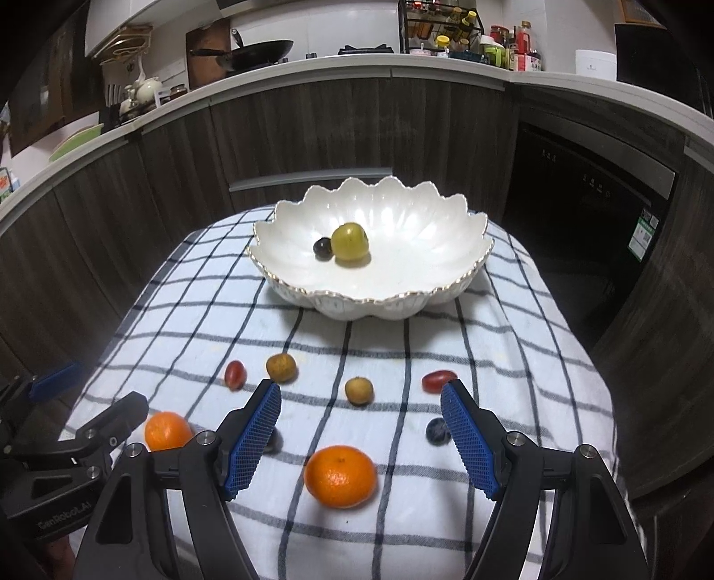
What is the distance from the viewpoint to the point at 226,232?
44.3cm

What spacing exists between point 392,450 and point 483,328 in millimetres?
153

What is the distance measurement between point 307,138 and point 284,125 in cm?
9.1

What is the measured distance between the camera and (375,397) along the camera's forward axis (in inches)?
8.72

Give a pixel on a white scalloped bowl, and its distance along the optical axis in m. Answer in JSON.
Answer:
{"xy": [312, 213], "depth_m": 0.391}

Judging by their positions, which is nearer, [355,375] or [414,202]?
[355,375]

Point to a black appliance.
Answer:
(593, 196)

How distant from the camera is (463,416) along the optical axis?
0.273ft

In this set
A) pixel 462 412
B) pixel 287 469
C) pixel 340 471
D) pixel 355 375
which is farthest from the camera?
pixel 355 375

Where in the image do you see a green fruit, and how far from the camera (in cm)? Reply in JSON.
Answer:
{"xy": [349, 240], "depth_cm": 31.6}

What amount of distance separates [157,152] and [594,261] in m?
1.391

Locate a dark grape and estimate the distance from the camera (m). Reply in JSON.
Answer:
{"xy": [321, 248], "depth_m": 0.345}

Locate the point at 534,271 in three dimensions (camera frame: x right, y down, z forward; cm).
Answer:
(23.3, -4.8, 31.4)

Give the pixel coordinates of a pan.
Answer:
[250, 48]

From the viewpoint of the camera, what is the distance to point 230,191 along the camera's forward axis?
0.866m

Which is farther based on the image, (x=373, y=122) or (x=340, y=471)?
(x=373, y=122)

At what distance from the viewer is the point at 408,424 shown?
20.1 cm

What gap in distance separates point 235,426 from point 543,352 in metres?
0.268

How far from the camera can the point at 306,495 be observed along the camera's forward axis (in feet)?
0.529

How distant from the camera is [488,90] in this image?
0.579 meters

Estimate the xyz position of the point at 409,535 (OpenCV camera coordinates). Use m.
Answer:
(0.033, 0.153, 0.135)

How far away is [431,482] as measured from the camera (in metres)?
0.164
